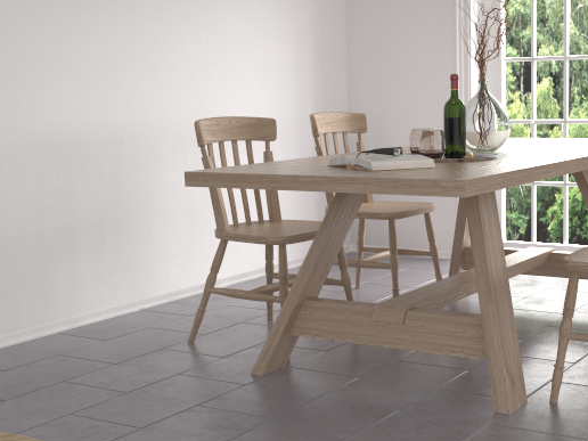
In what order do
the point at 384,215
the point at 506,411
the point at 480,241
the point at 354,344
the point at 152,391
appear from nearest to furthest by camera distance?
the point at 506,411 → the point at 480,241 → the point at 152,391 → the point at 354,344 → the point at 384,215

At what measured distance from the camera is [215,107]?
5.20 meters

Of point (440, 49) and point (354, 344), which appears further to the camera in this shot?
point (440, 49)

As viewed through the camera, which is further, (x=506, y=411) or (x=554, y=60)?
(x=554, y=60)

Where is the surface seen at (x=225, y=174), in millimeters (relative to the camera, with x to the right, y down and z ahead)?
(-214, -143, 3209)

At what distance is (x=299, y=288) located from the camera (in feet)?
11.9

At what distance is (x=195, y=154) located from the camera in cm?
509

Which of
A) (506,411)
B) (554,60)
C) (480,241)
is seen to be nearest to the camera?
(506,411)

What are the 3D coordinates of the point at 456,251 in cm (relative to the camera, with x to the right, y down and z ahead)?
(77, 15, 473)

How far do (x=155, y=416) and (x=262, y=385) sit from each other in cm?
43

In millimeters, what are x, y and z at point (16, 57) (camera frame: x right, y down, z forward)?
(-1109, -656, 4181)

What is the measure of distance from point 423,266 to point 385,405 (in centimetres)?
257

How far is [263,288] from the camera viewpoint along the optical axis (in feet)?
13.3

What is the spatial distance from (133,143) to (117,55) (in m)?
0.41

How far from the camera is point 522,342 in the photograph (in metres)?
3.92

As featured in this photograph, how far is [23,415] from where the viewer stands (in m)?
3.28

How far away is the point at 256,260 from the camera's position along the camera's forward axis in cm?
555

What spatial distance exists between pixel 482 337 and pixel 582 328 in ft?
3.48

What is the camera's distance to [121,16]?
464 centimetres

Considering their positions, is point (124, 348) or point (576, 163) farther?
point (124, 348)

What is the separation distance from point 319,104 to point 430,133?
2.54 metres

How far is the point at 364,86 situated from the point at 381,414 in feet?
10.9

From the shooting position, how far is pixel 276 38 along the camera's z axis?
5590 millimetres
